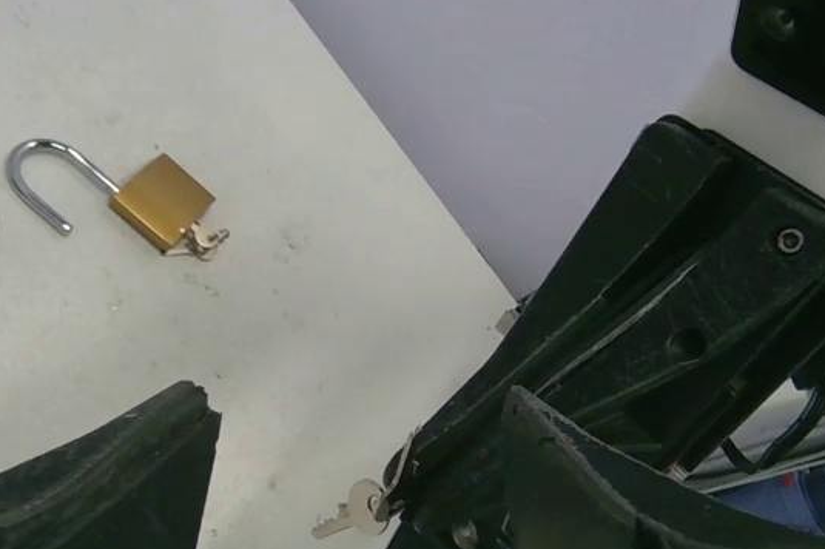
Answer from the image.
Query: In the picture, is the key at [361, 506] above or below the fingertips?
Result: Below
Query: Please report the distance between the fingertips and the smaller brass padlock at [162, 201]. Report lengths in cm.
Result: 36.1 cm
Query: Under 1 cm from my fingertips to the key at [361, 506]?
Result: Nope
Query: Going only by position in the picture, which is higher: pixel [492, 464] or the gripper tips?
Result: The gripper tips
